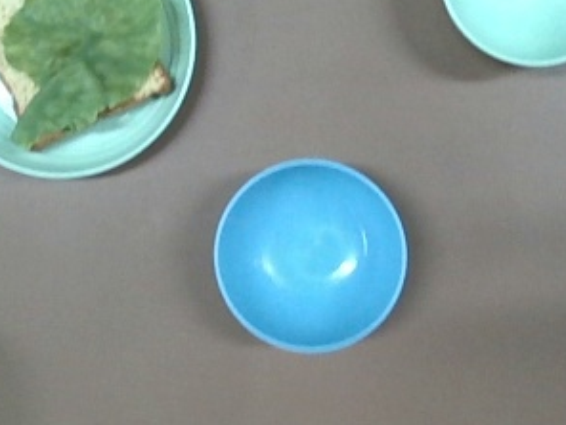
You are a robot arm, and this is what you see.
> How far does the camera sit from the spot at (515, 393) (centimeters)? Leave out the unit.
57.3
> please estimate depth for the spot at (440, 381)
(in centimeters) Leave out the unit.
57.5
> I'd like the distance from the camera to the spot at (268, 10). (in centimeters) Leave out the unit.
56.1
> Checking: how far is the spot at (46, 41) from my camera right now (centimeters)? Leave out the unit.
53.8
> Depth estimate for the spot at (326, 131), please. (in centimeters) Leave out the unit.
56.7
